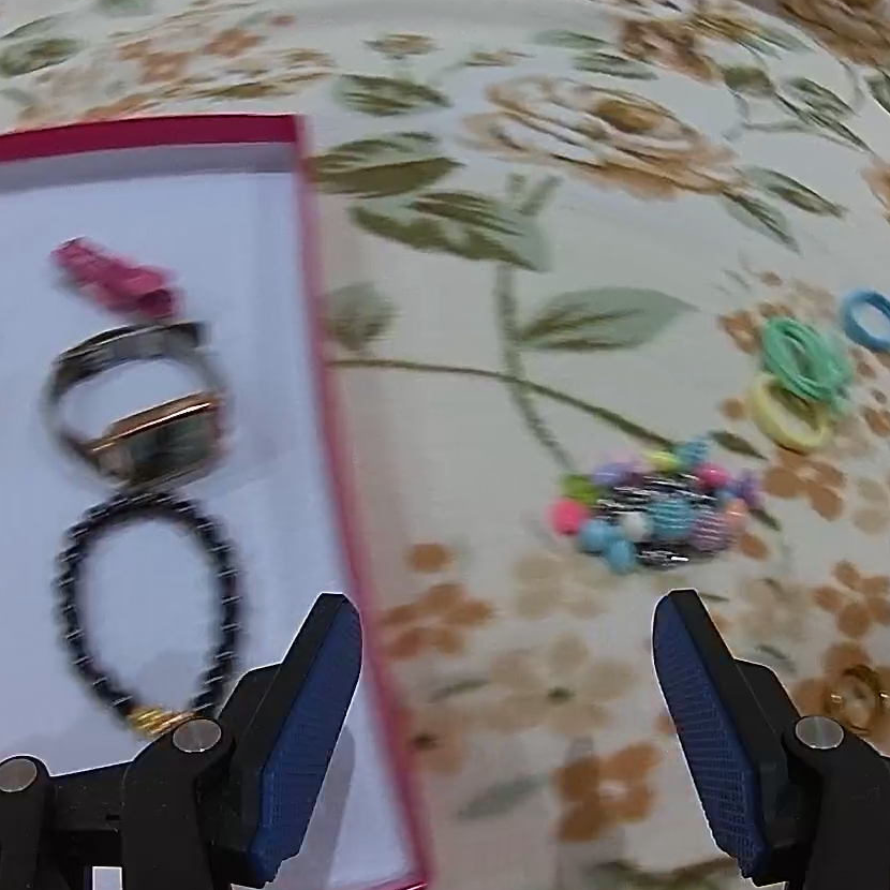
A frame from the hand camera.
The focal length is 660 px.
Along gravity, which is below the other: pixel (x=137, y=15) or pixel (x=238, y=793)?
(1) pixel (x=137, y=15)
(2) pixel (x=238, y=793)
1
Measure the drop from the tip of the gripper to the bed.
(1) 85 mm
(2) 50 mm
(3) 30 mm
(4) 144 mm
2
